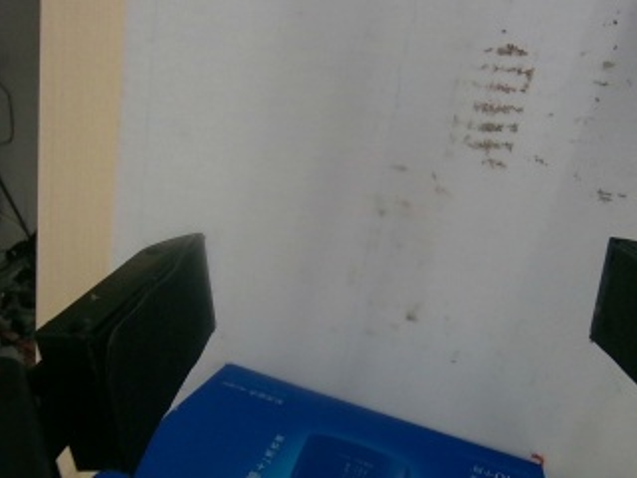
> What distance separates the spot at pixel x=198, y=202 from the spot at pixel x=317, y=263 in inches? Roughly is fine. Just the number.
4
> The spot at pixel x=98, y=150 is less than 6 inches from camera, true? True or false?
false
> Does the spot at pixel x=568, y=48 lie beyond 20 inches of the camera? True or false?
false
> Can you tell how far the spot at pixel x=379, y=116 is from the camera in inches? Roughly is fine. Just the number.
11
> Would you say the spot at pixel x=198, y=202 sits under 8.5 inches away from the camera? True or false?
false
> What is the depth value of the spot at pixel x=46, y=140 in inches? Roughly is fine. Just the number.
15
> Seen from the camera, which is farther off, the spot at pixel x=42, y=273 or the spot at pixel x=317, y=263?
spot at pixel x=42, y=273
